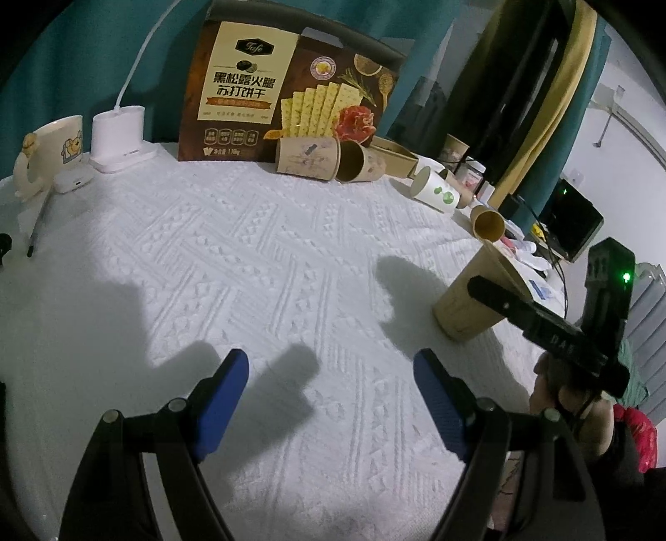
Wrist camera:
Pixel (x=182, y=228) has a depth from the camera of 21.0 cm.
Pixel (x=188, y=165) sits 29.4 cm from the camera.
Between pixel (x=347, y=160) and pixel (x=234, y=216), the more distant from the lens is pixel (x=347, y=160).
Pixel (x=496, y=264) is at a depth of 17.6 cm.
The real-world distance between pixel (x=279, y=214) and pixel (x=347, y=160) is approximately 19.5 cm.
